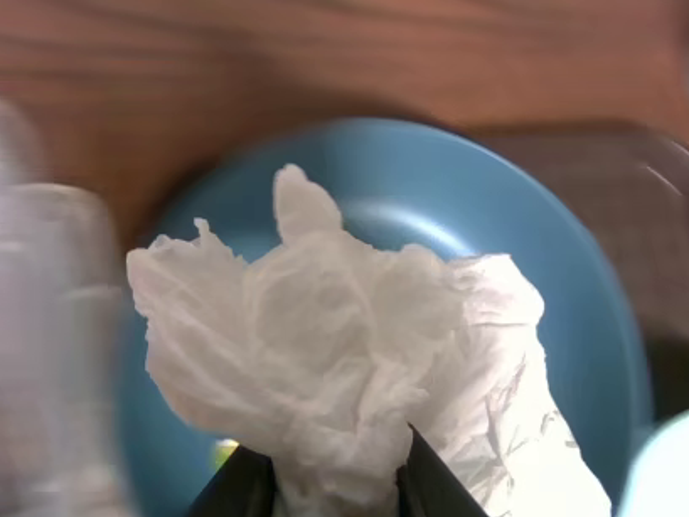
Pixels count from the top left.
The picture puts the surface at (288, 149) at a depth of 8.4 in.
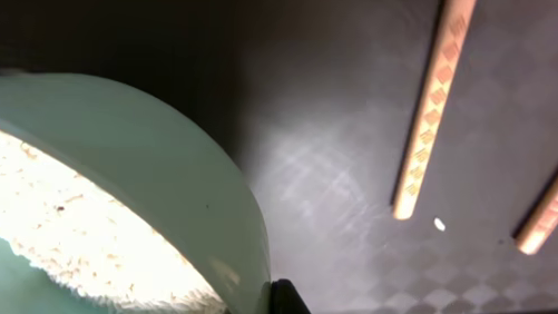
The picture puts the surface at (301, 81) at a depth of 4.7 in.
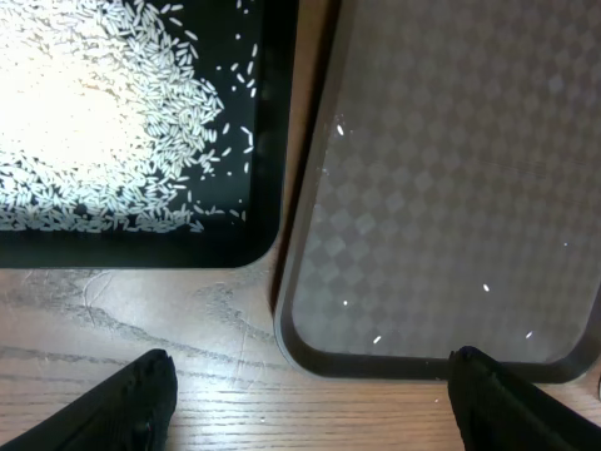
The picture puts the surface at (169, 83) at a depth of 8.5 in.
